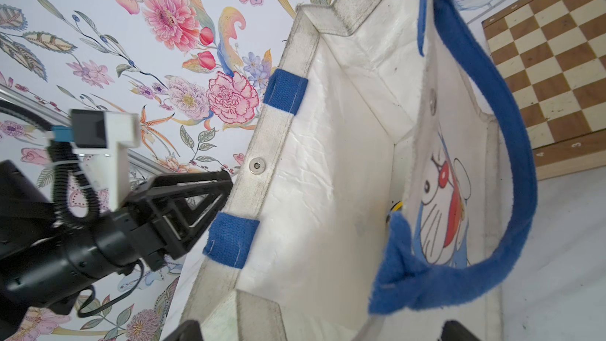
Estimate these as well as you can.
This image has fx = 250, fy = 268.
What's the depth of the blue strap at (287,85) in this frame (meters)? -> Roughly 0.246 m.
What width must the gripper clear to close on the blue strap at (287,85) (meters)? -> Roughly 0.036 m.
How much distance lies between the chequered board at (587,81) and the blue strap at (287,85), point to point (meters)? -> Roughly 0.294 m.
